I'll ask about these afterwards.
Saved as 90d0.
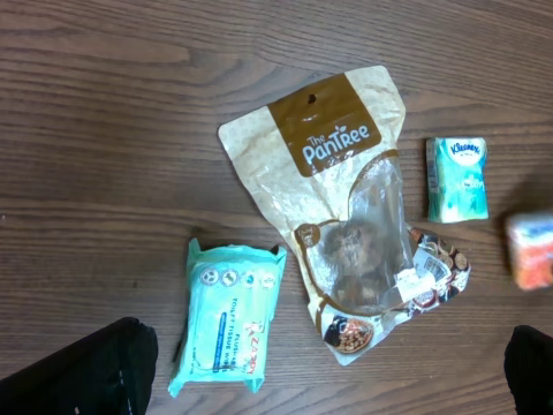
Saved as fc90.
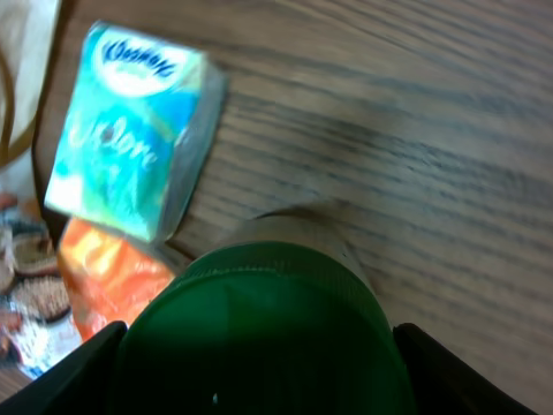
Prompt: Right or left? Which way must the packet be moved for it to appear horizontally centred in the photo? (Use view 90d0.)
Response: Left.

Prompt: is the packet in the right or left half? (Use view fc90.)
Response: Left.

